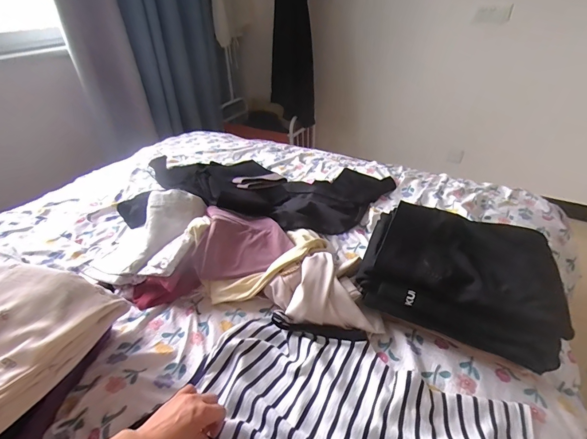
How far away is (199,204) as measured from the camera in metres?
0.866

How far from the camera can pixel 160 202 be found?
0.834m

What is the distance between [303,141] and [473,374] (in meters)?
1.905

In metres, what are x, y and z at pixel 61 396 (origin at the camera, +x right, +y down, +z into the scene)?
(-0.362, 0.276, 0.538)

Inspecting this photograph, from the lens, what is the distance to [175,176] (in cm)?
118.4

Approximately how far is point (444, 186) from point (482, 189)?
11.7cm

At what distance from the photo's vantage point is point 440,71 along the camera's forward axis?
6.355ft

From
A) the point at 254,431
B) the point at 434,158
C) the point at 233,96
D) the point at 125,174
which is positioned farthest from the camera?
the point at 233,96

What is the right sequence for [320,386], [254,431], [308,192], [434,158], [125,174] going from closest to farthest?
[254,431] < [320,386] < [308,192] < [125,174] < [434,158]

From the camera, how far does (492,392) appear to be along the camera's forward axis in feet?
1.847

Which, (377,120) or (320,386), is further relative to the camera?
(377,120)

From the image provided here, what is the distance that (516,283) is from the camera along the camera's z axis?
0.544 metres

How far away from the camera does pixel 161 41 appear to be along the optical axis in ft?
6.356

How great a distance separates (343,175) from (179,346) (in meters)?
0.745

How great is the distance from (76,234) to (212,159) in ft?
1.769

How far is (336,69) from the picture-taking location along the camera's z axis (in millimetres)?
2103

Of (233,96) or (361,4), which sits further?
(233,96)

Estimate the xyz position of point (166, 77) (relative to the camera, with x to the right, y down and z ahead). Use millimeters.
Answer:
(-742, -833, 2020)

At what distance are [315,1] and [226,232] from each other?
1.705 metres

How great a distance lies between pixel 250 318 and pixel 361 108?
183.6 centimetres

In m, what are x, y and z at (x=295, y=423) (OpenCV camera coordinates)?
(0.004, 0.313, 0.528)

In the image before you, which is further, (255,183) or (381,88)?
(381,88)

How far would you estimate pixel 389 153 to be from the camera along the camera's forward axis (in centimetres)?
226.2
